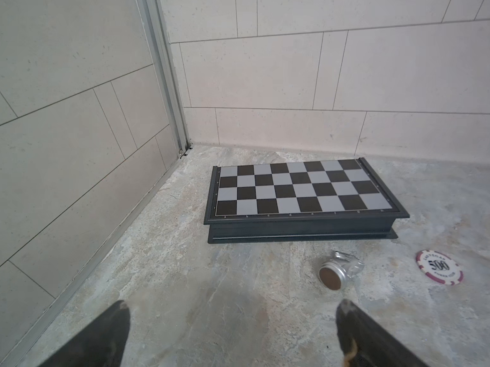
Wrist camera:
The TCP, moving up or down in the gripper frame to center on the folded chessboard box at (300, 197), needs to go 5.4 centimeters down.
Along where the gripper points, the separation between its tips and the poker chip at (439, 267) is 11.5 centimeters.
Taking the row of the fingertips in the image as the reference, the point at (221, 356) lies below it.
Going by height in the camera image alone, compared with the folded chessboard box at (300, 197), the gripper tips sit lower.
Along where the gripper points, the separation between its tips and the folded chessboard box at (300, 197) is 19.5 centimeters.
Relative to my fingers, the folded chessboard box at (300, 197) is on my right.
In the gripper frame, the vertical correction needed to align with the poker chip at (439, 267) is 9.6 centimeters down.
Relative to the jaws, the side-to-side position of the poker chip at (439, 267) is 23.9 centimeters to the right.
